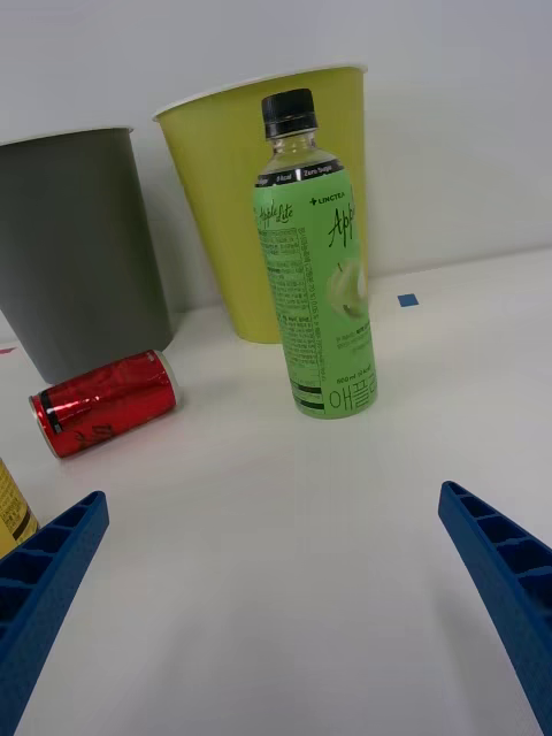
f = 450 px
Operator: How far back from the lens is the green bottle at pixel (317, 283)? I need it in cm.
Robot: 27.6 centimeters
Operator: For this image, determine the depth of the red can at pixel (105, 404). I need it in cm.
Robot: 34.3 centimeters
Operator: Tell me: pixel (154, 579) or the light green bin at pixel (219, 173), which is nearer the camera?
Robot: Pixel (154, 579)
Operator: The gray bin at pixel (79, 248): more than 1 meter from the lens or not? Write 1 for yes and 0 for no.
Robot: 0
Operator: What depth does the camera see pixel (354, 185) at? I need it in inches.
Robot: 16.3 inches
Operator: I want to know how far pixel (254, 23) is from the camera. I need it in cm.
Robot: 47.4 centimeters
